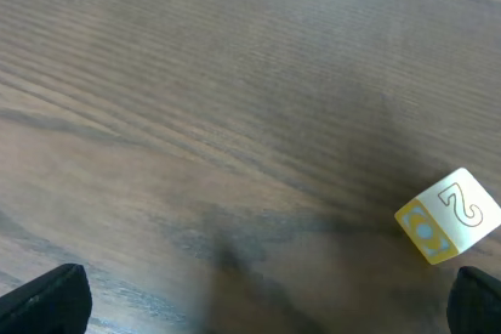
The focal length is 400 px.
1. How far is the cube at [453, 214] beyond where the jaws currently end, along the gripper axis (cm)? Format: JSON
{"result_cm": 7.0}
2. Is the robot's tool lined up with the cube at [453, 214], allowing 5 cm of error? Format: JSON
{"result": false}
